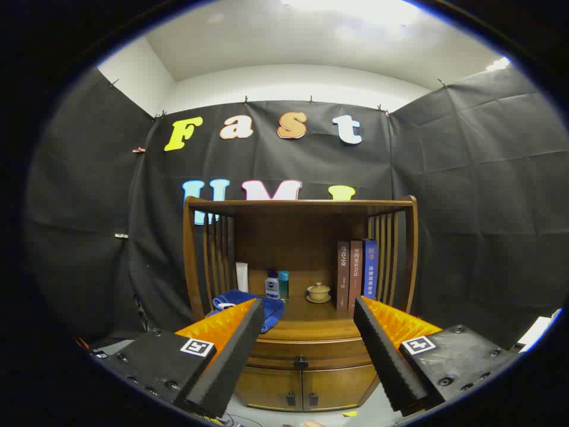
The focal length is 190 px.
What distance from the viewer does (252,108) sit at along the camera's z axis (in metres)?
1.24

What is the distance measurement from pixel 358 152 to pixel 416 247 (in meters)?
0.98

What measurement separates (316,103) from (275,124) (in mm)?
404

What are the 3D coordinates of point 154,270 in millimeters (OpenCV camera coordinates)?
(-920, 433, 1073)

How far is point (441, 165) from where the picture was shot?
0.79 meters

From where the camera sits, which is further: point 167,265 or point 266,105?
point 266,105

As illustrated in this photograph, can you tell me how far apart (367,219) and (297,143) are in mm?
747

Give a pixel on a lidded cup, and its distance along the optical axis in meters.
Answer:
[317,292], 0.616 meters

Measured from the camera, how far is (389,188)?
111.2 cm

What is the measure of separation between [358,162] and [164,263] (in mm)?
1488

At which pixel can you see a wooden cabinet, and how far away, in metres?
(304,356), 0.358 metres

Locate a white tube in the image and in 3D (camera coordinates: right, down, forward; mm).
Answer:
(242, 276), at (-163, 266, 677)

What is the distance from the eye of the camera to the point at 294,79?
1.35m

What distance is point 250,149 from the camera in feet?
3.86

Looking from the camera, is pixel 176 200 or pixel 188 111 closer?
pixel 176 200

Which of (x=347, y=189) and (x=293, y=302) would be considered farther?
(x=347, y=189)

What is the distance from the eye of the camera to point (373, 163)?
3.740 feet

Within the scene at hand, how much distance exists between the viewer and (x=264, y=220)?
0.78 metres

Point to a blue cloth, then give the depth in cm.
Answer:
[271,315], 48.1 cm

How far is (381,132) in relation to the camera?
1.19m

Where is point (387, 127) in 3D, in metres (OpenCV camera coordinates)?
(0.764, -0.772, 1.198)
